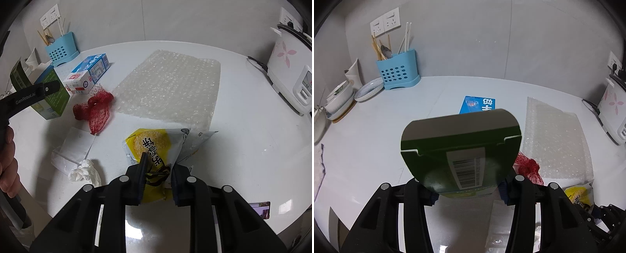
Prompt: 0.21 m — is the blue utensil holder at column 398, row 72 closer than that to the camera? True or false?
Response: false

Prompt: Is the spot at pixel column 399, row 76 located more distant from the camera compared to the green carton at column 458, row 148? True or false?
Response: true

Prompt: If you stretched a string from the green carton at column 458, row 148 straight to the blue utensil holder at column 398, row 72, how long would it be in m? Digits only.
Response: 0.429

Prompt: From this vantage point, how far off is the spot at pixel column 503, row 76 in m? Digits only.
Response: 0.392

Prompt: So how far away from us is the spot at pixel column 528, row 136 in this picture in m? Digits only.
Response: 0.223

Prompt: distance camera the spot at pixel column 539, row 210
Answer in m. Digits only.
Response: 0.126

